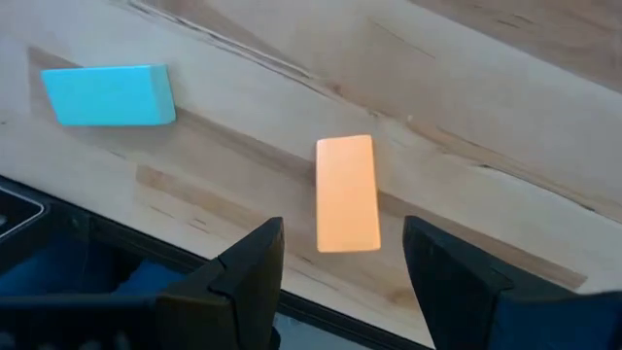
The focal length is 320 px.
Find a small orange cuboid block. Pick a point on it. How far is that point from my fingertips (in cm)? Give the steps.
Where the fingertips would meet: pixel (348, 230), depth ≈ 10.9 cm
Small orange cuboid block: pixel (347, 192), depth ≈ 14.7 cm
Ahead = object depth - fingertip depth = 14.7 - 10.9 = 3.8 cm
Right of the fingertips ≈ 0.3 cm
Down from the fingertips ≈ -1.1 cm
Straight-line distance = √(ahead² + right² + down²) = √(3.8² + 0.3² + (-1.1)²) = 4.0 cm
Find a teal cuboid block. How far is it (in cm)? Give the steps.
Pixel: (107, 94)
Edge pixels: (48, 95), (172, 95)
Apparent size = 172 - 48 = 124 px
Actual size ≈ 6.5 cm
Distance from the camera = focal length × actual size / apparent size = 320 × 6.5 / 124 = 16.8 cm
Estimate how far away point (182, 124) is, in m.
0.175
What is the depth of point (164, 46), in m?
0.159
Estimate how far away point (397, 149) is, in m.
0.164
